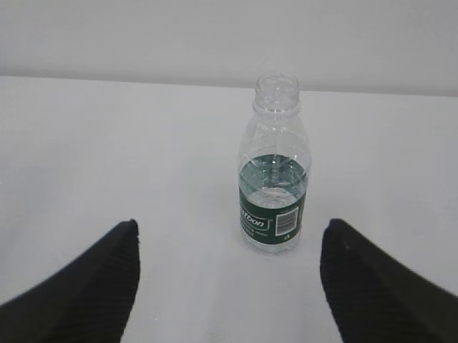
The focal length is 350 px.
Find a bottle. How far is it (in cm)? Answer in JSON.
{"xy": [275, 176], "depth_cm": 26.3}
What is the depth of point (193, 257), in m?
0.338
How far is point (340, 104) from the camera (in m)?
0.499
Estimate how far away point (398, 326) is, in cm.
7.2
